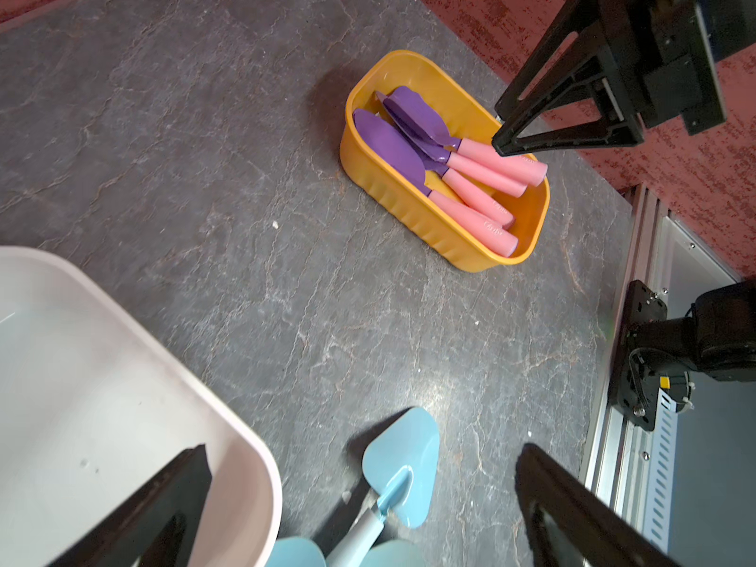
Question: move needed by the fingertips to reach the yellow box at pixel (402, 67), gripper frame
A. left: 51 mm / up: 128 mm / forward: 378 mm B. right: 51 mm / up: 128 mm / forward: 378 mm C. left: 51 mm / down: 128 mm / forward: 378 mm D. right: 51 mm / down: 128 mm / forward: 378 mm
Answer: B

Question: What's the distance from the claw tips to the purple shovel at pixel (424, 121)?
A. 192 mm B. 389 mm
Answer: B

